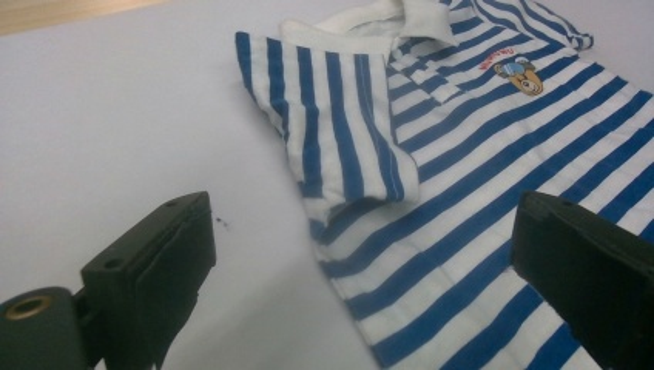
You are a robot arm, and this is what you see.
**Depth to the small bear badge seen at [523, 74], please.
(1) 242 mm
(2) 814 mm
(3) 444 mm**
1

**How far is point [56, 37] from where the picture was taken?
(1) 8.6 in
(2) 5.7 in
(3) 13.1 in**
1

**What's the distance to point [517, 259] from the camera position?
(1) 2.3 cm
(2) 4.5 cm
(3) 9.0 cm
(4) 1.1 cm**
3

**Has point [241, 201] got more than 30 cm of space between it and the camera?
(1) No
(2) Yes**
1

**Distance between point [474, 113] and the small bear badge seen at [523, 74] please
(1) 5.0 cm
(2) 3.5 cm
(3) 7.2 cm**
3

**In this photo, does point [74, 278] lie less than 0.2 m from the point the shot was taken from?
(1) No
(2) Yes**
2

